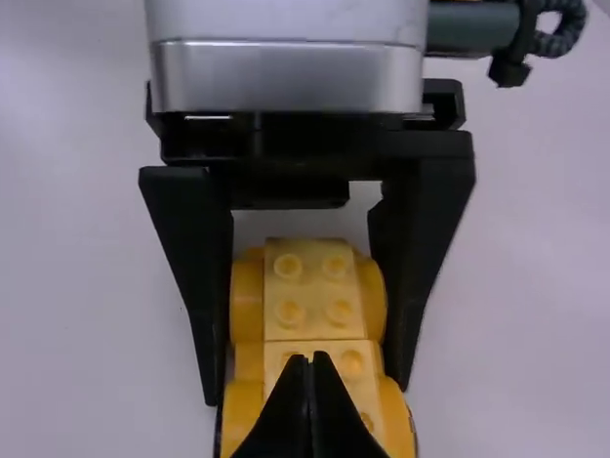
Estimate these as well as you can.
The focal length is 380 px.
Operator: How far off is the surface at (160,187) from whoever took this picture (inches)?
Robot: 4.1
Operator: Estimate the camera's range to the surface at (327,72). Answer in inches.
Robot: 2.4
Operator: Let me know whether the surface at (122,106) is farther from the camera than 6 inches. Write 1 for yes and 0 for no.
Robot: 1
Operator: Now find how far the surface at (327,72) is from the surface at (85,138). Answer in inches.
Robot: 8.0
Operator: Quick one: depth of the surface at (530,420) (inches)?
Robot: 5.8
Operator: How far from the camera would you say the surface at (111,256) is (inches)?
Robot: 6.7
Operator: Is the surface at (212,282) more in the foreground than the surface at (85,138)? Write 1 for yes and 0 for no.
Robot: 1
